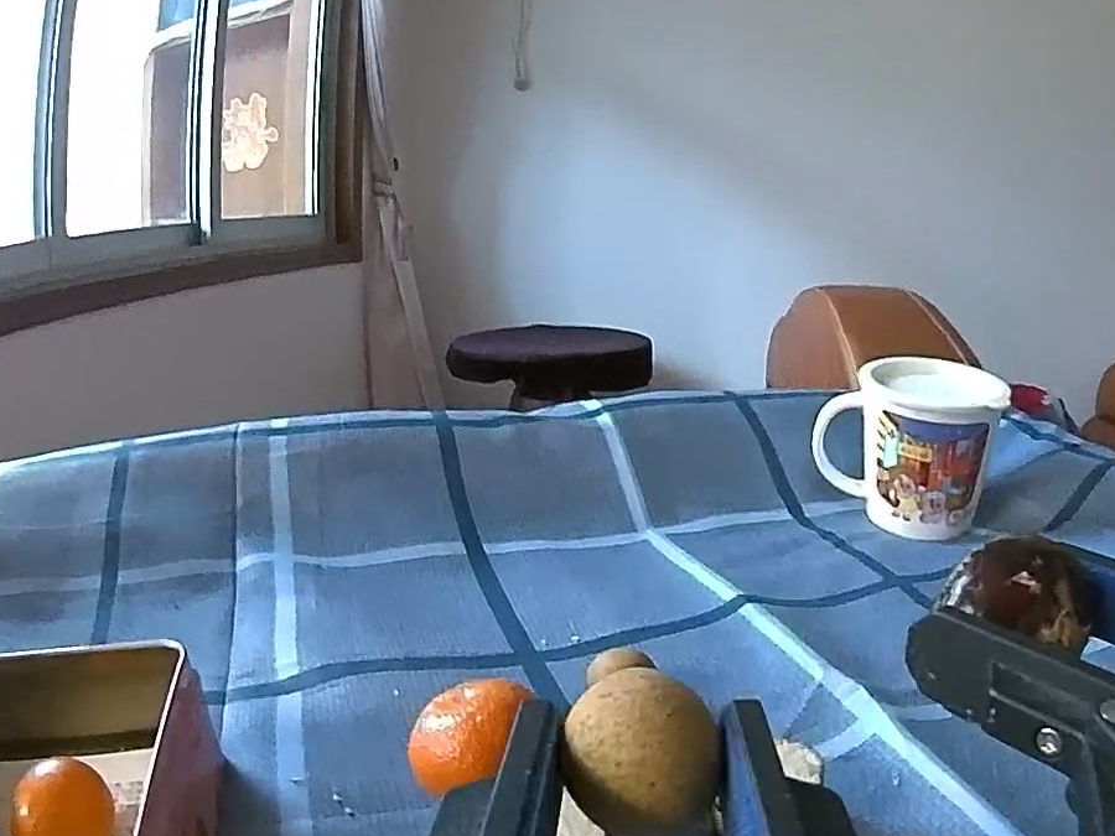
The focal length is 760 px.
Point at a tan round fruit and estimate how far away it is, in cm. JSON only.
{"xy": [641, 742], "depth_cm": 10.4}
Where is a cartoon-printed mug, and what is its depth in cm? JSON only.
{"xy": [931, 413], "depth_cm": 40.9}
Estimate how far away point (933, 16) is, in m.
1.977
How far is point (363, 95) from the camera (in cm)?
203.2
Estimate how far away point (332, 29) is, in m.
1.872
